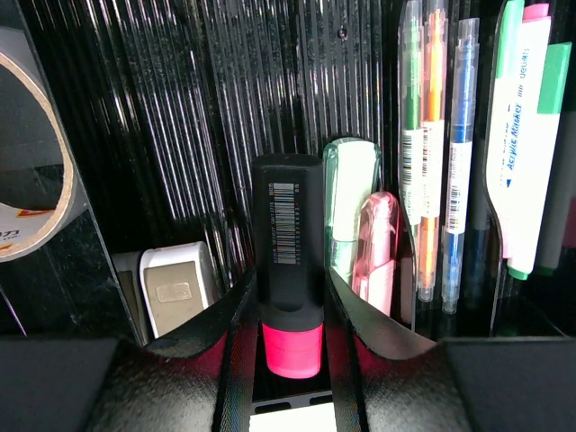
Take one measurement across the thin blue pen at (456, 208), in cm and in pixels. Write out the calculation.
Physical size ≈ 15.2 cm
Edge pixels: (450, 313), (469, 19)
Size in pixels = sqrt((469 - 450)^2 + (313 - 19)^2) = 295 px
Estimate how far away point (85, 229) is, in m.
0.18
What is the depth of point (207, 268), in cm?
16.8
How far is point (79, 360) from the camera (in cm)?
3.2
